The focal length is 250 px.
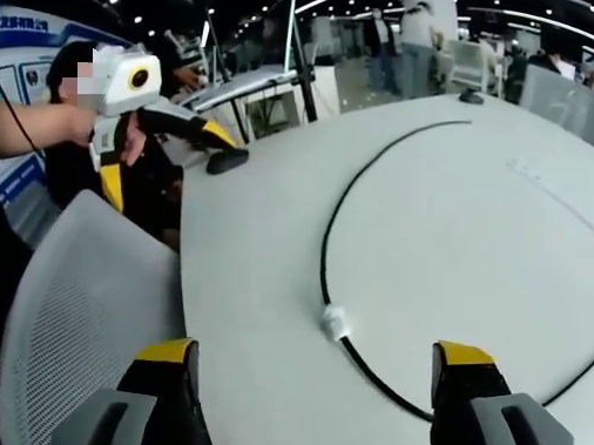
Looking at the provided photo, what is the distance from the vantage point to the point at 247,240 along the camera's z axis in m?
0.326

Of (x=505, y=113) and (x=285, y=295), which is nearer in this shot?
(x=285, y=295)

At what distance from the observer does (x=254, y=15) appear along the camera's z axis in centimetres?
347.0

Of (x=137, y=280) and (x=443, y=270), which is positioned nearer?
(x=443, y=270)

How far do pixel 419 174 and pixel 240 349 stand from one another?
356mm

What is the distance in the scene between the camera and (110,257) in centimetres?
25.7

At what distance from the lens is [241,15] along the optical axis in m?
3.414

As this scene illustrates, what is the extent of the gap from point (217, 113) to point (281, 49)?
1278 mm

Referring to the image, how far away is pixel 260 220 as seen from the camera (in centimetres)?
35.2

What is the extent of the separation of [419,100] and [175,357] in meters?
0.896

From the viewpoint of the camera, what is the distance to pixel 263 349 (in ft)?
0.673

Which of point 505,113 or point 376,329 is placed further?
point 505,113

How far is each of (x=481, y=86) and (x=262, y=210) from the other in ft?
9.432

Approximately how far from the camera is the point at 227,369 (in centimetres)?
19.3

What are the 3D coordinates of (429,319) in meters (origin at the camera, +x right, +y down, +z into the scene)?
(0.119, 0.088, 0.190)

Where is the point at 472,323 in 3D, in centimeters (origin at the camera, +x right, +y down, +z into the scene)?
(15.9, 9.2, 17.2)

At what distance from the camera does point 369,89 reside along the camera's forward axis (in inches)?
140.11
